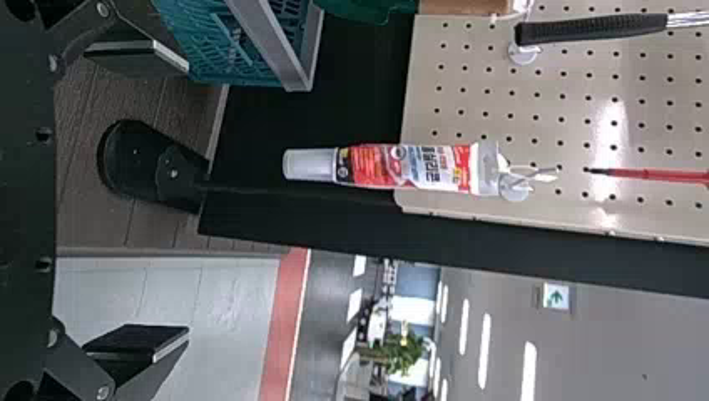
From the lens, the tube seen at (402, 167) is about 34.8cm away.
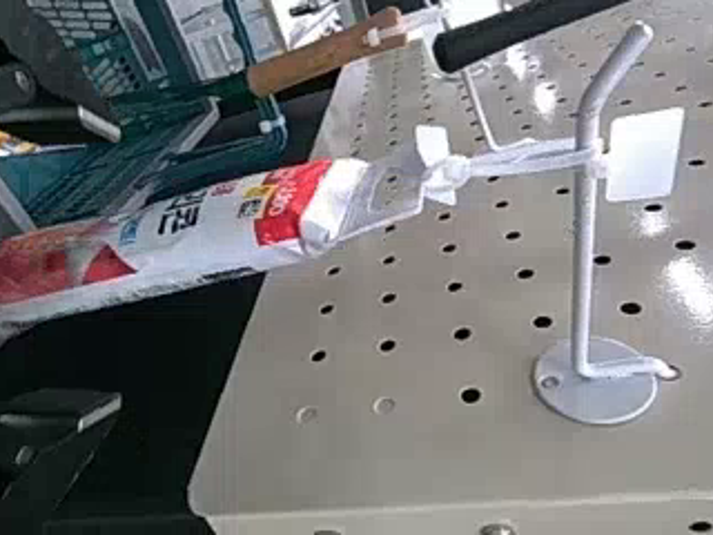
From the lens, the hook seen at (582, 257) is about 12.2cm away.
